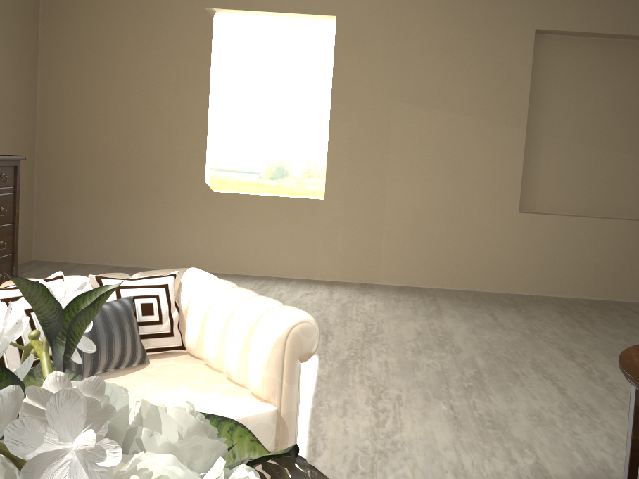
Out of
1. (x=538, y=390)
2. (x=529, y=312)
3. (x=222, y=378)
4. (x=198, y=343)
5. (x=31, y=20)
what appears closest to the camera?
(x=222, y=378)

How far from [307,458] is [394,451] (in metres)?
0.29

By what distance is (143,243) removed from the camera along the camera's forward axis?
4.72 meters

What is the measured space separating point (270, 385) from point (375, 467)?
25.0 inches

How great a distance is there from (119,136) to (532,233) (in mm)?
3137

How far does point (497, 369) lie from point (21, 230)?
11.4 feet

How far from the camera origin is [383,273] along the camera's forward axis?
467cm

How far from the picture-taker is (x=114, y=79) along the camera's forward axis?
15.0ft

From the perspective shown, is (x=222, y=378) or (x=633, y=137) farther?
(x=633, y=137)

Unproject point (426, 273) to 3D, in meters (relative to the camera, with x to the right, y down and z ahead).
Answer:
(0.80, 0.25, 4.65)

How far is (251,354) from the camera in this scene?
1501 mm

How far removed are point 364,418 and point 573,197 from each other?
3144mm

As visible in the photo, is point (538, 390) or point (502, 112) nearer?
point (538, 390)

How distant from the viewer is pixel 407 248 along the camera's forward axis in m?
4.64

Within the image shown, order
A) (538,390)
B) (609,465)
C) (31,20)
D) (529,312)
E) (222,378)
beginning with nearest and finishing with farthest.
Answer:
(222,378), (609,465), (538,390), (529,312), (31,20)

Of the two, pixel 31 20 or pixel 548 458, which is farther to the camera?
pixel 31 20

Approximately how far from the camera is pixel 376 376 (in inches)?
106

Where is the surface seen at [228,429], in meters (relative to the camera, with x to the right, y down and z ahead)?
(-0.10, 0.22, 0.72)

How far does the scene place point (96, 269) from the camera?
4586mm

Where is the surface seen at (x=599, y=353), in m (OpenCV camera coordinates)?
(1.46, 0.59, 3.24)

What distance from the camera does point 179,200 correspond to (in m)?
4.66

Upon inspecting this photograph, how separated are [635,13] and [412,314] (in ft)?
8.99

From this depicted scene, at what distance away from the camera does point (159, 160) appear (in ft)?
15.2
